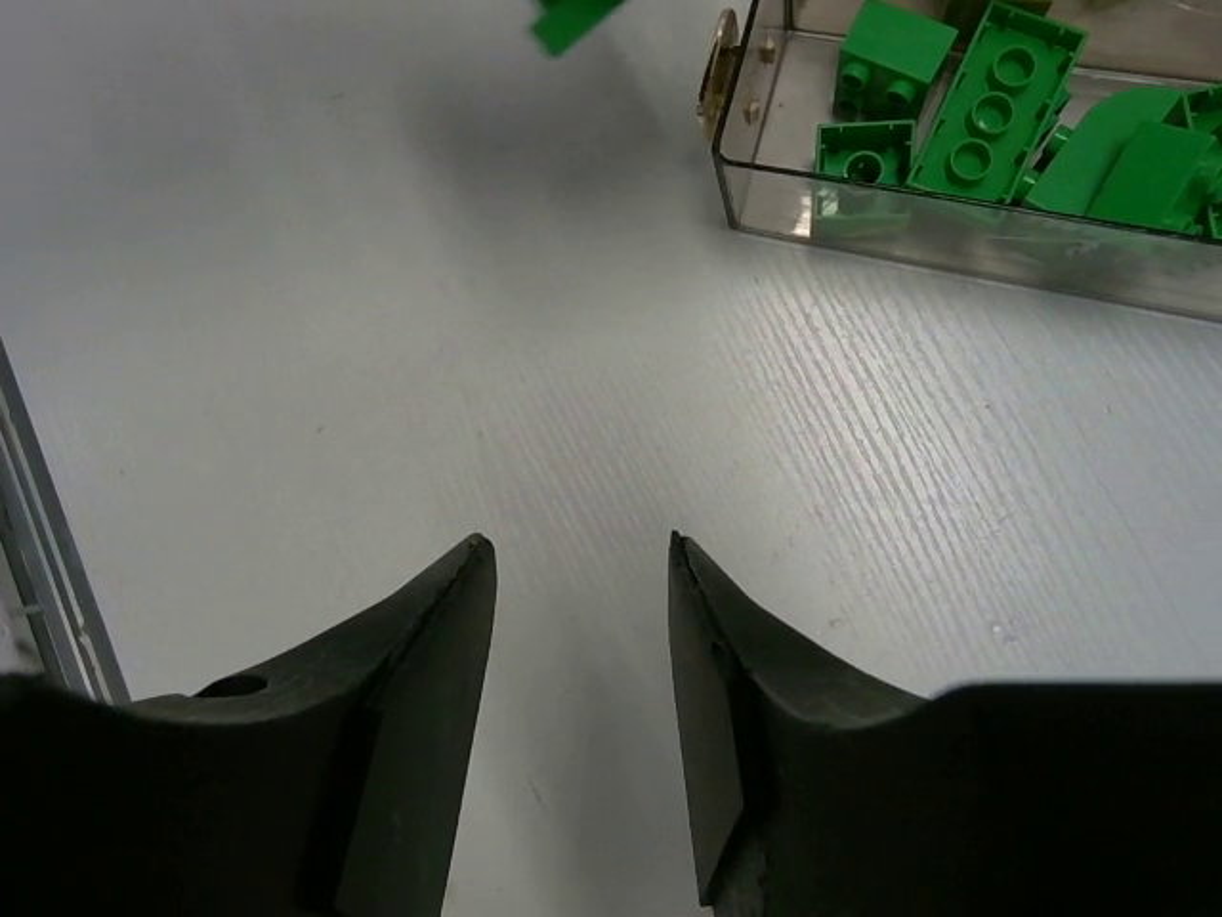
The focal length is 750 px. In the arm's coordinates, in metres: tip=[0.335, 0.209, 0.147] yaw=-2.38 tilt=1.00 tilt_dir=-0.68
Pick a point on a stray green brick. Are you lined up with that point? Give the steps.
Stray green brick: at (1165, 180)
Spot straight below the gripper: (666, 551)
Gap right in the image ~ 0.147 m
Gap up in the image ~ 0.104 m
Image right, in the arm's axes = (cos(yaw), sin(yaw)) = (cos(-2.38), sin(-2.38)) = (-0.724, -0.690)
Image up, in the arm's axes = (-sin(yaw), cos(yaw)) = (0.690, -0.724)
Move = gap right * image right + gap up * image up = 0.147 * (-0.724, -0.690) + 0.104 * (0.690, -0.724) = (-0.035, -0.177) m
Goal = tip + move = (0.335, 0.209) + (-0.035, -0.177) = (0.300, 0.032) m
Distance to move = sqrt((-0.035)**2 + (-0.177)**2) = 0.180 m
Lined up (within 0.02 m)? 0.180 >= 0.02, so no
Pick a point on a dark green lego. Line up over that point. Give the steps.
Dark green lego: at (898, 48)
Spot straight below the gripper: (666, 551)
Gap right in the image ~ 0.080 m
Gap up in the image ~ 0.161 m
Image right, in the arm's axes = (cos(yaw), sin(yaw)) = (cos(-2.38), sin(-2.38)) = (-0.724, -0.690)
Image up, in the arm's axes = (-sin(yaw), cos(yaw)) = (0.690, -0.724)
Move = gap right * image right + gap up * image up = 0.080 * (-0.724, -0.690) + 0.161 * (0.690, -0.724) = (0.053, -0.172) m
Goal = tip + move = (0.335, 0.209) + (0.053, -0.172) = (0.388, 0.037) m
Distance to move = sqrt(0.053**2 + (-0.172)**2) = 0.180 m
Lined up before moving (within 0.02 m)? 0.180 >= 0.02, so no
